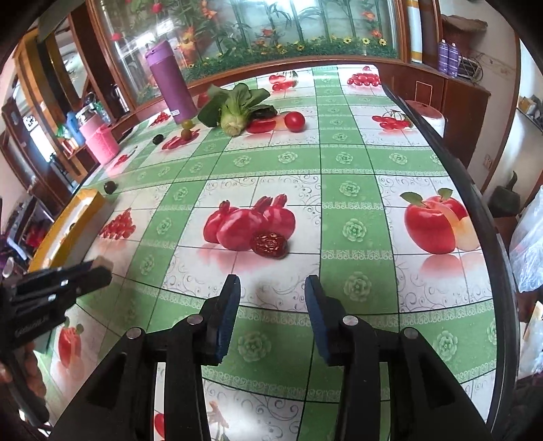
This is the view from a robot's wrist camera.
1. Could you tell me how long the wrinkled red date at pixel (270,245) is in the real world? (in cm) Round it. Answer in JSON.
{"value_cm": 3}
